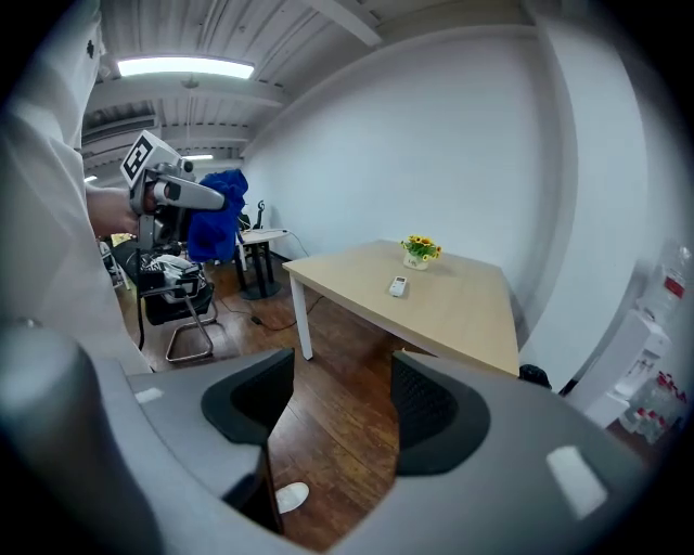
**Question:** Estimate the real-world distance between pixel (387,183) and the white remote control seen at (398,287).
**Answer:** 105.9 cm

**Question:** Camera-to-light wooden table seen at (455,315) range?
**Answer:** 40.2 cm

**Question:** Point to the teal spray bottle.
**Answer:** I can't answer that: there isn't a teal spray bottle in the photo.

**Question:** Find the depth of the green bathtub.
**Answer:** I can't answer that: there isn't a green bathtub in the photo.

